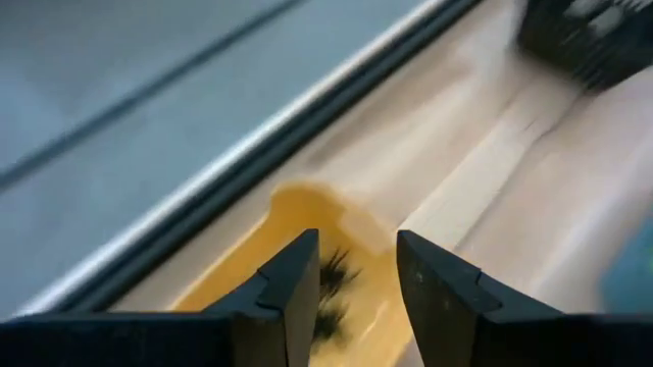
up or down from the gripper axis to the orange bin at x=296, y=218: down
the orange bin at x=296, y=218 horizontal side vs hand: left
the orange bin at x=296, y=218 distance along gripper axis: 9.1 centimeters
